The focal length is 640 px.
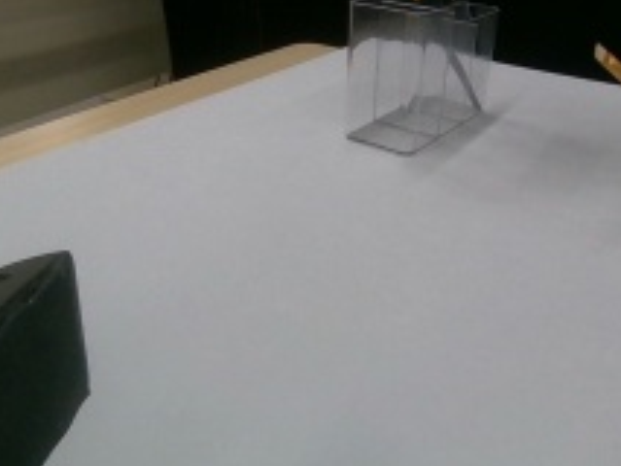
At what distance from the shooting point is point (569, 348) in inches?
11.03

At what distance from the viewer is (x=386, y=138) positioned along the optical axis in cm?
46.1

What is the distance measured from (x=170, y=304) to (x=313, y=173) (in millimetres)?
161

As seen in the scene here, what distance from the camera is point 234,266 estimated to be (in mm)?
334

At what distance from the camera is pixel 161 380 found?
0.26 metres

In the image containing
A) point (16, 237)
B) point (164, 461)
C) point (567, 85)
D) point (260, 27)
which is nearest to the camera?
point (164, 461)

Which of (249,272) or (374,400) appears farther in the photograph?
(249,272)

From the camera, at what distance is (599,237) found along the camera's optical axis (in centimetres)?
36.1

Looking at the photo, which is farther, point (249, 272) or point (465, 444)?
point (249, 272)

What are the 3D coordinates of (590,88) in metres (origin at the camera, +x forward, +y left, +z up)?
(0.587, -0.262, 0.135)

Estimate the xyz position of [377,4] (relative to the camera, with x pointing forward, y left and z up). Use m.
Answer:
(0.446, -0.047, 0.162)

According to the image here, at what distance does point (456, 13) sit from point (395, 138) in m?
0.10

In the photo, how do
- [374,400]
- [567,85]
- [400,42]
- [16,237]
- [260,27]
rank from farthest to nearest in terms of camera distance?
[260,27] > [567,85] > [400,42] > [16,237] > [374,400]

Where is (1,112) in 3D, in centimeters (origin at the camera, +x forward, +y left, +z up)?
(160.4, 78.1, 30.6)

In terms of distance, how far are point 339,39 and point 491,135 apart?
3.115 ft

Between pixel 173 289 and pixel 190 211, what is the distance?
0.267 ft

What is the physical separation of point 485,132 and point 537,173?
7.4 centimetres

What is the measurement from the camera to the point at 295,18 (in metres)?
1.45

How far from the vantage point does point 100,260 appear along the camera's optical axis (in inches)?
13.31

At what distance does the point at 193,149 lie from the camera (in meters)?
0.46

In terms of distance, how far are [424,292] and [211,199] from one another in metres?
0.15

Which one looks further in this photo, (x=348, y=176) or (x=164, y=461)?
(x=348, y=176)

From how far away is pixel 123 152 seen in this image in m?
0.46
